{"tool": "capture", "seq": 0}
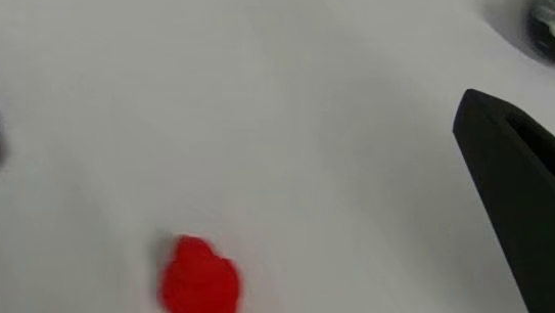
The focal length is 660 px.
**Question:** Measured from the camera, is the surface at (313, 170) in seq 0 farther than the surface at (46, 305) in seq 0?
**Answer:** yes

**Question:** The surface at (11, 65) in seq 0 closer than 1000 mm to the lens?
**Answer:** yes

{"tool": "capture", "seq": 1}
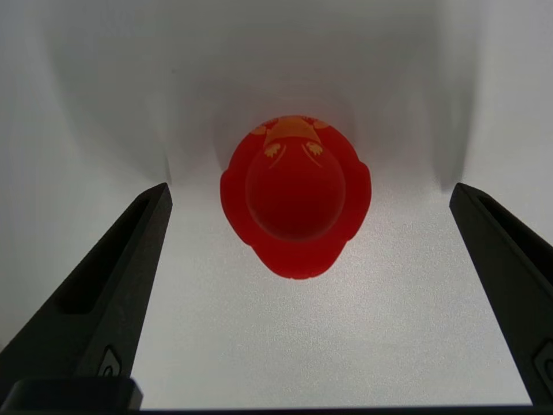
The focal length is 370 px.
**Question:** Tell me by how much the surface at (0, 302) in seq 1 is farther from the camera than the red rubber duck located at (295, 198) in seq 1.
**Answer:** 65 mm

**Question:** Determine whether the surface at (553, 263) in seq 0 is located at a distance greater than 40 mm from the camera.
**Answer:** yes

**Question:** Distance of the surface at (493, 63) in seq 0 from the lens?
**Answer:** 509 mm

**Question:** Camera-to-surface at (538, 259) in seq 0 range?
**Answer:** 103 mm

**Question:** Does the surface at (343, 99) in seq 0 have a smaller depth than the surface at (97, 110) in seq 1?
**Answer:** no

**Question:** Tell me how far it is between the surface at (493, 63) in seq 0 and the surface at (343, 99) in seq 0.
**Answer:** 117 mm

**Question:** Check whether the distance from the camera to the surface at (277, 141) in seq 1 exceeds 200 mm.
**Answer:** no

